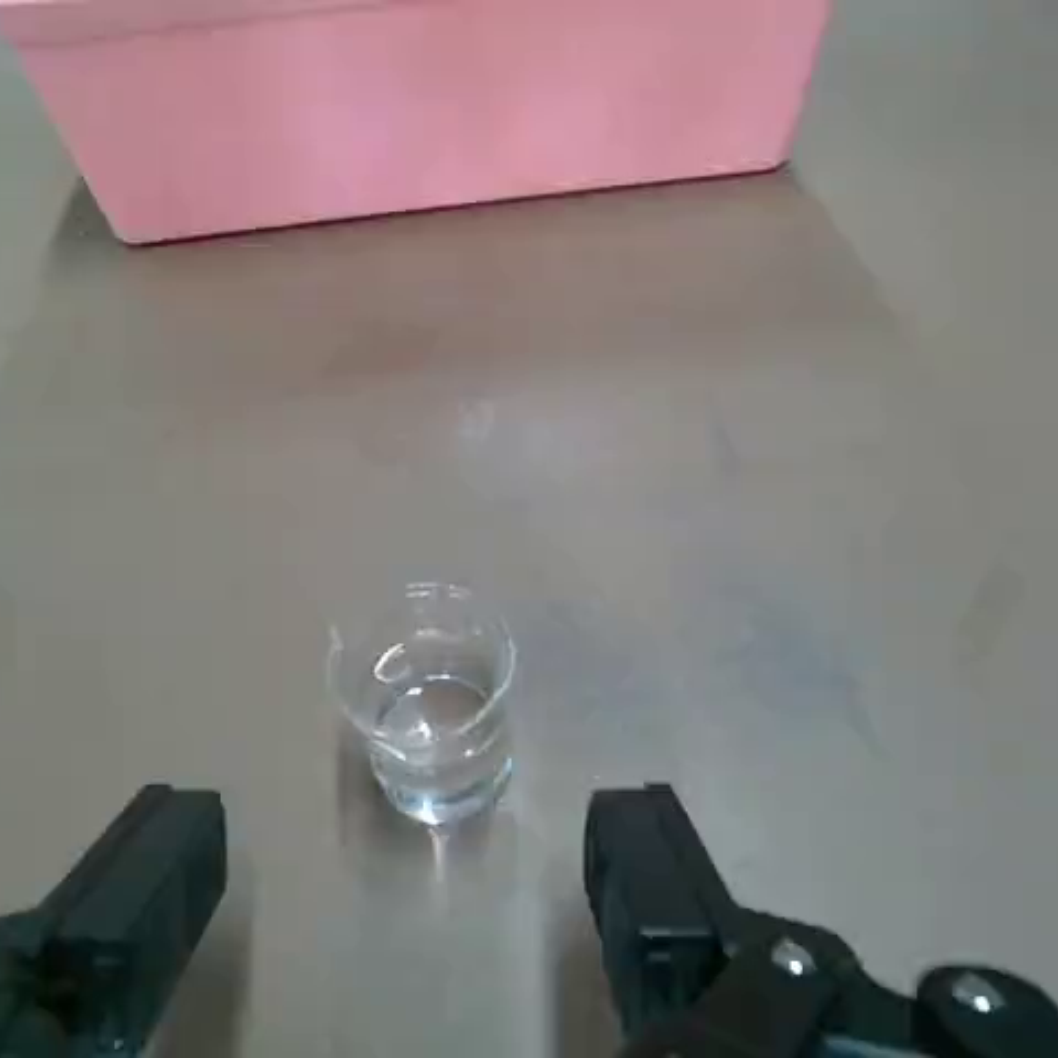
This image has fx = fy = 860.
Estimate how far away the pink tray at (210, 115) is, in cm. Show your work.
True size: about 29.9 cm
Opposite edges: (54, 121), (794, 121)
Size in the image = 794 - 54 = 740 px
Distance = focal length * true size / size in the image = 860 * 29.9 / 740 = 34.7 cm
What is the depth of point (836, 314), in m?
0.310
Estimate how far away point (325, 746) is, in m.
0.217
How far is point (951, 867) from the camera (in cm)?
18.6
